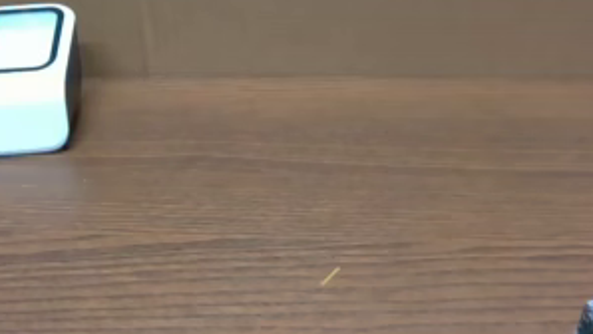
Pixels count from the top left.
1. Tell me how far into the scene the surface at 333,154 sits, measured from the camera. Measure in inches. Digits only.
20.2
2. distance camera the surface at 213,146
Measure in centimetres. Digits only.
52.6
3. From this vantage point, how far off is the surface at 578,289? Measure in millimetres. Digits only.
385
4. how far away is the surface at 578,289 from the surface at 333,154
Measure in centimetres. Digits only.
20.0
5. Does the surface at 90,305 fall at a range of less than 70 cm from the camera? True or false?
true
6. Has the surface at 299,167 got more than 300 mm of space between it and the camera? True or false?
true
